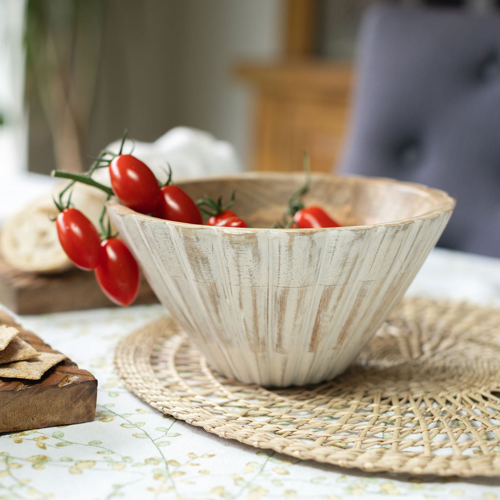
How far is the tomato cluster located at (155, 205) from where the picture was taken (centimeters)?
58.7
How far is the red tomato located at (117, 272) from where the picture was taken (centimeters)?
59.9
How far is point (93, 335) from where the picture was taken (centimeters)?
66.5
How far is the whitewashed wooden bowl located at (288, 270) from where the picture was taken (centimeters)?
51.3
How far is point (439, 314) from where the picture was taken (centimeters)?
72.0
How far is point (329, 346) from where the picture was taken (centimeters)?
55.6
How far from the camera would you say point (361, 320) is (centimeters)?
55.6
